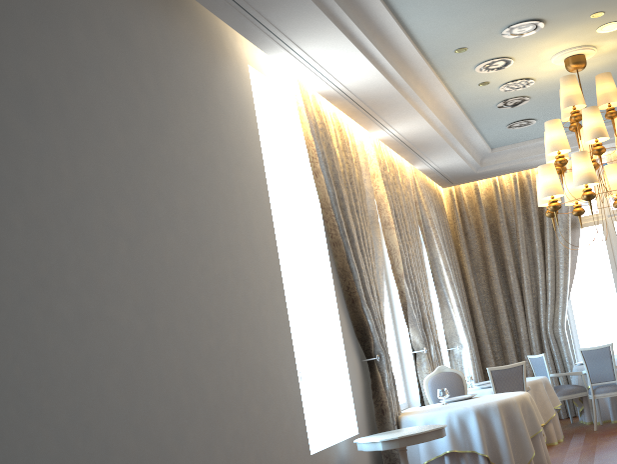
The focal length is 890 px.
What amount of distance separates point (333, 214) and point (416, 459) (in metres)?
2.53

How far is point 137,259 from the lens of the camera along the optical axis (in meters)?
5.18

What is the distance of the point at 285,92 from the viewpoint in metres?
8.51

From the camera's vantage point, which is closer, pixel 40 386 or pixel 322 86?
pixel 40 386

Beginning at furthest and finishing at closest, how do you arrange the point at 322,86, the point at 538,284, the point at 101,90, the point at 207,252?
the point at 538,284
the point at 322,86
the point at 207,252
the point at 101,90

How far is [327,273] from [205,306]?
9.53ft

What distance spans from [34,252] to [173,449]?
1.49 meters

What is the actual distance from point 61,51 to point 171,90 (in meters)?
1.26

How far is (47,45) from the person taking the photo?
4.77 metres

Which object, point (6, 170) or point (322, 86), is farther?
point (322, 86)

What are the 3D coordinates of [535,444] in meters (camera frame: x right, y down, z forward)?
(2.26, 2.11, 8.64)

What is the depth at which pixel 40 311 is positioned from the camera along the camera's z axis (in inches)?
167

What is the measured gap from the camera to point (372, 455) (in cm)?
867

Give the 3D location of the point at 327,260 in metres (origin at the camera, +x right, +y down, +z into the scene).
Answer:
(0.19, 0.28, 8.66)

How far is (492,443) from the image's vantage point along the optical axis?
27.5 feet

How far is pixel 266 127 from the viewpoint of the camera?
9007 mm

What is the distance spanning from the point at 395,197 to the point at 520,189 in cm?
400

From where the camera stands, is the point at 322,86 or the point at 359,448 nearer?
the point at 359,448

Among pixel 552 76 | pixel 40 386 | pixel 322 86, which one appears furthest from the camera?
pixel 552 76

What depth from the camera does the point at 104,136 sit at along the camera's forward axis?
5.12 m

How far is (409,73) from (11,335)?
19.5ft

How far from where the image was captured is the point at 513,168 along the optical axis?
46.1 feet

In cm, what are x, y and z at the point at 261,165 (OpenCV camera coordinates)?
(-39, -55, 741)
